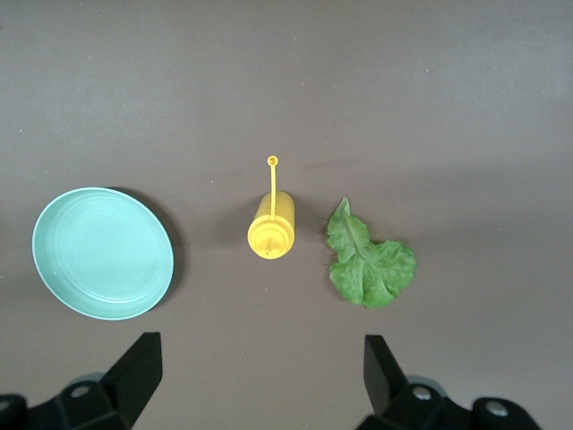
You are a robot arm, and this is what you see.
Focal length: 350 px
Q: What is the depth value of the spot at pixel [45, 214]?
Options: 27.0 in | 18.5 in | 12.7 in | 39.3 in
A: 18.5 in
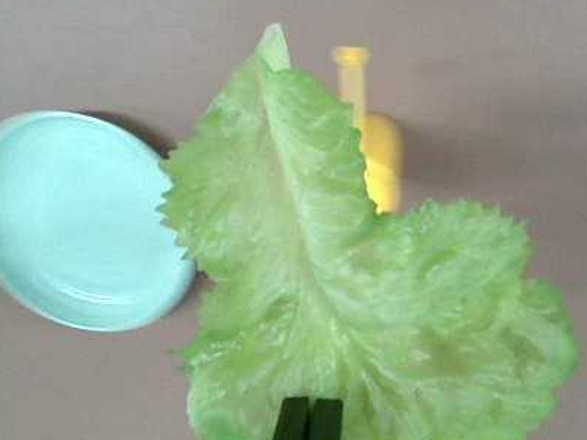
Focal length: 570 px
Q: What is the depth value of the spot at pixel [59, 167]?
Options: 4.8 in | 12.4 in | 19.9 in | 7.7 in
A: 19.9 in
